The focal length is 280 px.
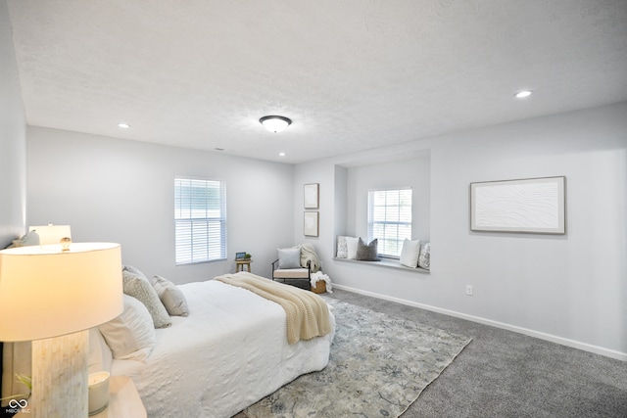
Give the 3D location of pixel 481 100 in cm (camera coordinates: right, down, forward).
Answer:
(168, -109, 283)

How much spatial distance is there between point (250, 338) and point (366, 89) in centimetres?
237

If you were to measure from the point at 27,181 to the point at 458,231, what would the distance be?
5665 millimetres

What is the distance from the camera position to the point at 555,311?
10.6ft

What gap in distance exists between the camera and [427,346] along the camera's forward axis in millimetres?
3145

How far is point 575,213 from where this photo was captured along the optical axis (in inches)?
124

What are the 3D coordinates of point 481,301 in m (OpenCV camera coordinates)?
(2.25, 1.25, 3.79)

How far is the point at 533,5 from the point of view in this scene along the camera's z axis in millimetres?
1547

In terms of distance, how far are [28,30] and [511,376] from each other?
4.51 meters

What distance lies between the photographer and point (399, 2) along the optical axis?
1520 mm

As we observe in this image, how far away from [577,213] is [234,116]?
3994mm

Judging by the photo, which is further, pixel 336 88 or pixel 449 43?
pixel 336 88

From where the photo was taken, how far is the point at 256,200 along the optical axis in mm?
5801

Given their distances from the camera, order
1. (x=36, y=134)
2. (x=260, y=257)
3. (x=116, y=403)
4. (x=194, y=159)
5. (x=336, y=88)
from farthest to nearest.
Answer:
(x=260, y=257)
(x=194, y=159)
(x=36, y=134)
(x=336, y=88)
(x=116, y=403)

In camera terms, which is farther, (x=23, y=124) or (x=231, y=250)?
(x=231, y=250)

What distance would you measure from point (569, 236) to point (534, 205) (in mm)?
472

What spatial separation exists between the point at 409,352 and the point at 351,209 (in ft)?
10.9

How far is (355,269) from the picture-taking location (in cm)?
533

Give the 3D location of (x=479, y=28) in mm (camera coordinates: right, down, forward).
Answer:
(1022, -1109, 1741)

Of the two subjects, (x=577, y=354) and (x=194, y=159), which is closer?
(x=577, y=354)

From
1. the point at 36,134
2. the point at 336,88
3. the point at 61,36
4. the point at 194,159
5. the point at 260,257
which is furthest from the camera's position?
the point at 260,257

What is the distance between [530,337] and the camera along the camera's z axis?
337cm

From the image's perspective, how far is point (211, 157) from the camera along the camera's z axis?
16.9 feet
